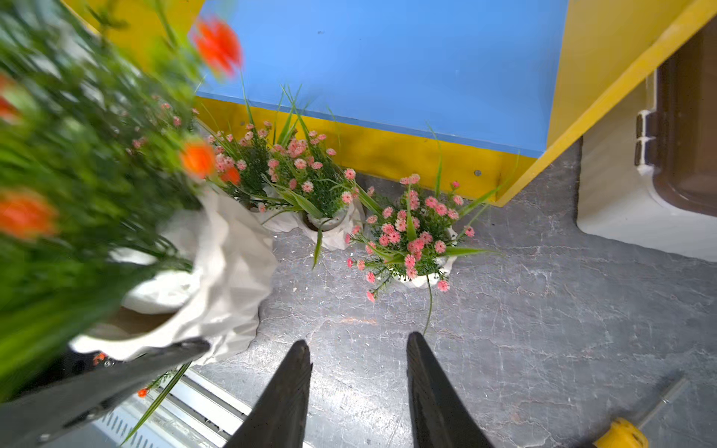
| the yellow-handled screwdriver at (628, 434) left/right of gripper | right |
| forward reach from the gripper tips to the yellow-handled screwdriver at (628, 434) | 8 cm |
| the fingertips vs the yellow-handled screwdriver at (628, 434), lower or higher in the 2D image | higher |
